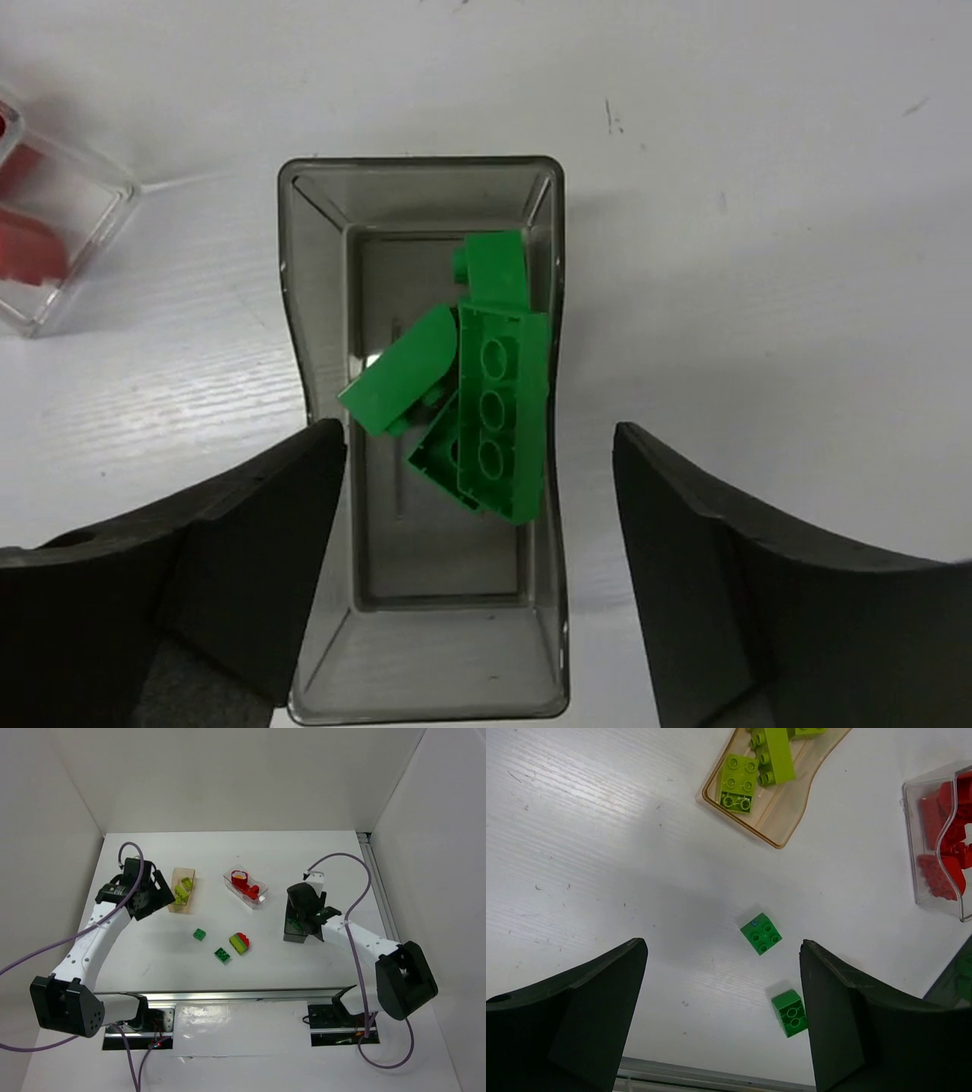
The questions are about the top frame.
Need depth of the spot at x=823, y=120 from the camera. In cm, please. 23.3 cm
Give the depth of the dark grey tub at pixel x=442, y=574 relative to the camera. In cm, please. 22.9 cm
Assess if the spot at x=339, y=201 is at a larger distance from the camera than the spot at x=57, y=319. no
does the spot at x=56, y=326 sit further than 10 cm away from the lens yes
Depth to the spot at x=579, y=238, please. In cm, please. 23.1 cm
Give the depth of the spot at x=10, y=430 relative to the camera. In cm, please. 22.6 cm
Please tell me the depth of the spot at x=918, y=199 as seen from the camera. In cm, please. 23.5 cm
